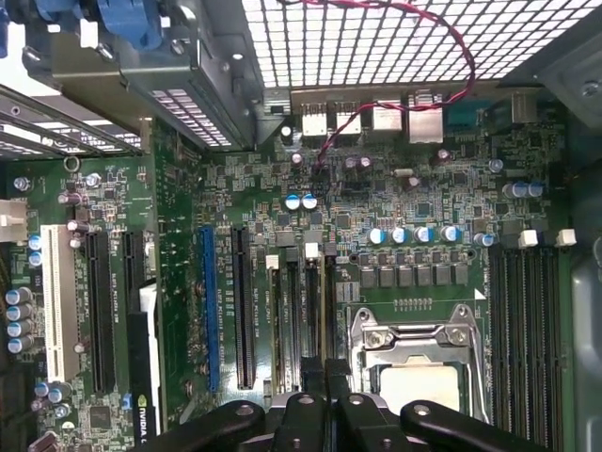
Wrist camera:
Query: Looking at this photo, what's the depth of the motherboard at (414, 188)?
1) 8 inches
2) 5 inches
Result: 1)
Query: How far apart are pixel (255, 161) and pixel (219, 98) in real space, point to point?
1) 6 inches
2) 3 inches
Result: 2)
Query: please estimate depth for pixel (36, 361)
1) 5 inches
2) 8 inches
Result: 2)
